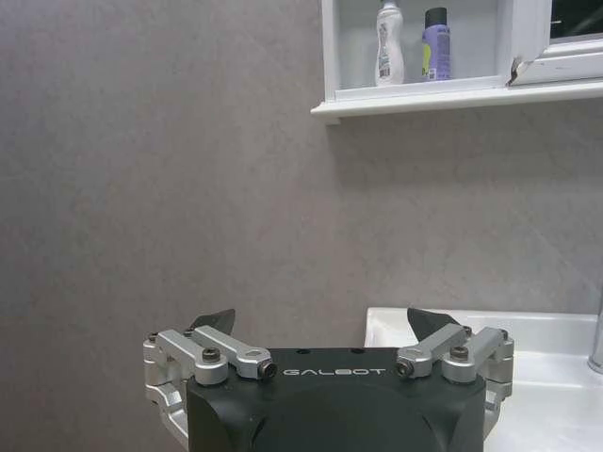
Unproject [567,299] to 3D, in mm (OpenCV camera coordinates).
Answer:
(481, 127, 665)

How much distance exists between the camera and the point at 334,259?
2.478ft

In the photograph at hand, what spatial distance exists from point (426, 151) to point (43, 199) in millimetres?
891

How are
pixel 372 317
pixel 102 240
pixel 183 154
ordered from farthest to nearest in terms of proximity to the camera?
pixel 102 240 → pixel 183 154 → pixel 372 317

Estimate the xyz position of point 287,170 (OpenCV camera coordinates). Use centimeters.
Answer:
(-3.1, -12.0, 74.9)

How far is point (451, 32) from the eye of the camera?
63.7 cm

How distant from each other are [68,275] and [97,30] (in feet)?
1.894

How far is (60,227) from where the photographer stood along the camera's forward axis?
0.898 m

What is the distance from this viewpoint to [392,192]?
70.7 centimetres

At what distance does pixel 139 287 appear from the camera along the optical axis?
87.3 centimetres

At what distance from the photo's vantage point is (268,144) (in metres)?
0.750

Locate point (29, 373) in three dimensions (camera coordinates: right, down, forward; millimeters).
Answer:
(-744, 391, 996)

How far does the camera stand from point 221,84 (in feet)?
2.466

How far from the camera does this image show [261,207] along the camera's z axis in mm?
775

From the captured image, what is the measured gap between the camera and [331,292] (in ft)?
2.521

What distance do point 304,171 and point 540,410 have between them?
0.571m

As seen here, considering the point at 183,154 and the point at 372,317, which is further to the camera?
the point at 183,154

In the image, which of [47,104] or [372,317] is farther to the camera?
[47,104]

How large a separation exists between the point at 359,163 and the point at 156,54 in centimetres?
48.5

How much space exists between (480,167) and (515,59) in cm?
19.1

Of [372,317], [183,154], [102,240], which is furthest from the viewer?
[102,240]

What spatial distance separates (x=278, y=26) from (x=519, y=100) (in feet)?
1.479
